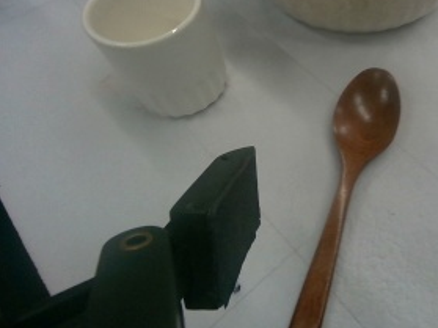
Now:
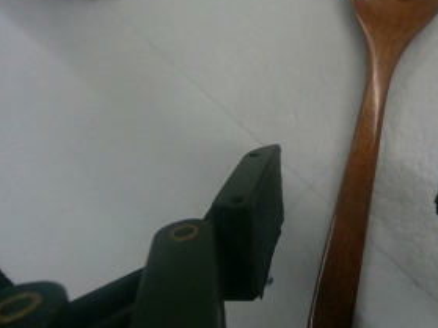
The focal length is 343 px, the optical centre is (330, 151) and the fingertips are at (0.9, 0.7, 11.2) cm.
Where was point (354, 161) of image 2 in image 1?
[326, 231]
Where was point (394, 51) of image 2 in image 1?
[358, 166]
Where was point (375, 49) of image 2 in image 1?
[346, 164]
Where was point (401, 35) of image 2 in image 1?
[363, 158]
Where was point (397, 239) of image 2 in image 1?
[354, 294]
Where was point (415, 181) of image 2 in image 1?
[368, 253]
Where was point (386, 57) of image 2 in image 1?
[353, 169]
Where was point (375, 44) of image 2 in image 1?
[346, 162]
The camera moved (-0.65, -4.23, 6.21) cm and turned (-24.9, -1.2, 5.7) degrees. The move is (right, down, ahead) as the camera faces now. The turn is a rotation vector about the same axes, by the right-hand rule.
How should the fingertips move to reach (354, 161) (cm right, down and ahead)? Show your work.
Match in image 1: (326, 231)
Lens distortion: small
Without the rotation = (326, 231) rotated by (24.9, 1.2, -5.7) degrees = (334, 79)
Shift in y = 79 - 161 = -82 px
Pixels from centre = 79 - 151 = -72 px
Depth = (focal length * move down - pixels from centre * move ahead) / shift = (343 * (-4.23) - (-72) * 6.21) / (-82) = (-1450.89 - (-447.12)) / (-82) = -1003.77 / (-82) = 12.2 cm
Right of the camera = (x - centre x) * depth / focal length = (354 - 330) * 12.2 / 343 = 0.9 cm
Down from the camera = (y - centre y) * depth / focal length = (161 - 151) * 12.2 / 343 = 0.4 cm
From the fingertips = (right, down, depth) - fingertips = (0.9, 0.4, 12.2) - (0.9, 0.7, 11.2) = (0.0, -0.3, 1.0) cm
Between the fingers? maybe
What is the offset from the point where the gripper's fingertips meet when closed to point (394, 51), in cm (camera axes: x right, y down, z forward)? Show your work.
Match in image 1: (358, 166)
Lens distortion: small
Without the rotation = (358, 166) rotated by (24.9, 1.2, -5.7) degrees = (361, 6)
Shift in y = 6 - 51 = -45 px
Pixels from centre = 6 - 151 = -145 px
Depth = (focal length * move down - pixels from centre * move ahead) / shift = (343 * (-4.23) - (-145) * 6.21) / (-45) = (-1450.89 - (-900.45)) / (-45) = -550.44 / (-45) = 12.2 cm
Right of the camera = (x - centre x) * depth / focal length = (394 - 330) * 12.2 / 343 = 2.3 cm
Down from the camera = (y - centre y) * depth / focal length = (51 - 151) * 12.2 / 343 = -3.6 cm
From the fingertips = (right, down, depth) - fingertips = (2.3, -3.6, 12.2) - (0.9, 0.7, 11.2) = (1.4, -4.3, 1.0) cm
Between the fingers? no
